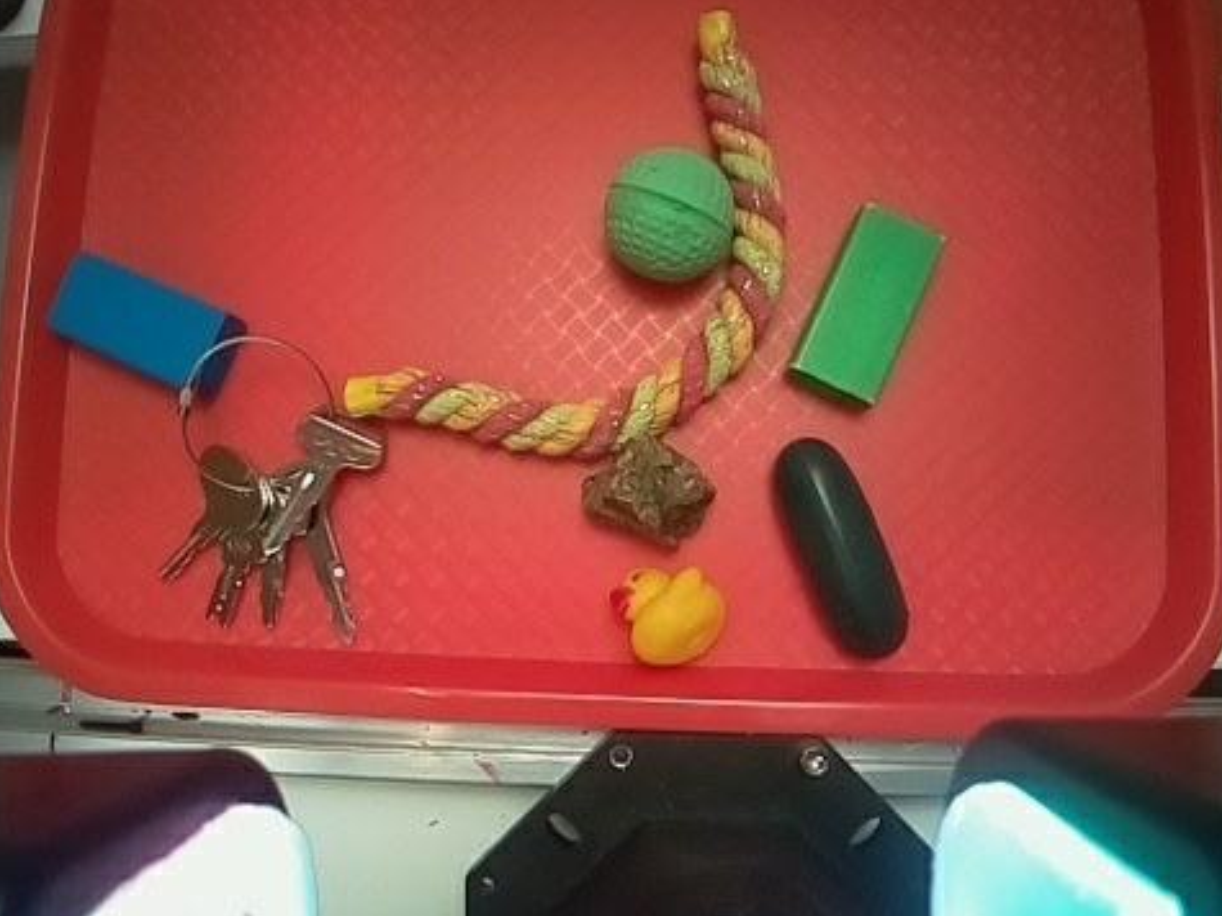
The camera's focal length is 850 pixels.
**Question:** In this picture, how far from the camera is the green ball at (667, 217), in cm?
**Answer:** roughly 25.5 centimetres

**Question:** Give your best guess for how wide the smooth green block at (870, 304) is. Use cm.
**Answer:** roughly 3.0 centimetres

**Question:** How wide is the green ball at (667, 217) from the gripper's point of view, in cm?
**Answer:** roughly 3.9 centimetres

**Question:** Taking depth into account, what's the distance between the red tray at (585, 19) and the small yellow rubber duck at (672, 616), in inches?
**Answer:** roughly 8.2 inches

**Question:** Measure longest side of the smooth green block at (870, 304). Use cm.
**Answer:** roughly 6.4 centimetres

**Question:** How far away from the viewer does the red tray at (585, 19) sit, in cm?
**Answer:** roughly 29.3 centimetres

